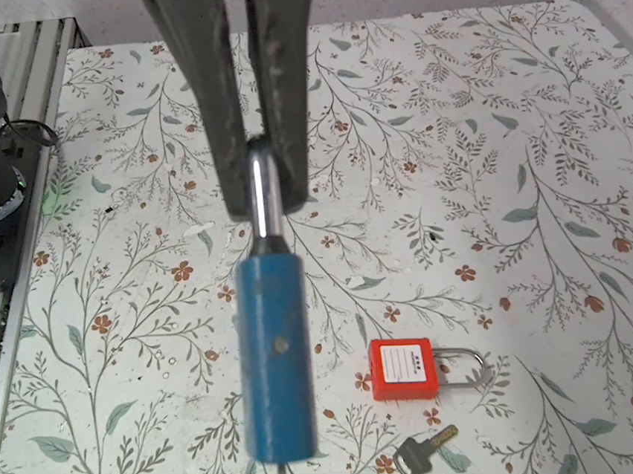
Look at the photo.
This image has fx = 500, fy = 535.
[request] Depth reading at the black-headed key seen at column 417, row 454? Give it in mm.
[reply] 351 mm
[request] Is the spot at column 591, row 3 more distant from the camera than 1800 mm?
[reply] no
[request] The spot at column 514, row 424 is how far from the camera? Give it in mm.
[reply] 370 mm
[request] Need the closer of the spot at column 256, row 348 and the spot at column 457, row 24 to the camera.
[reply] the spot at column 256, row 348
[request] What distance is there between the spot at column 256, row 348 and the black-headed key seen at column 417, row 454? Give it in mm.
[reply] 300 mm
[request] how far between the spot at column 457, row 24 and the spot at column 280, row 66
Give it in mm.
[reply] 661 mm
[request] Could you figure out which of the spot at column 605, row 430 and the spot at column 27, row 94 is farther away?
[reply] the spot at column 27, row 94
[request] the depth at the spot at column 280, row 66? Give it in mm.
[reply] 98 mm
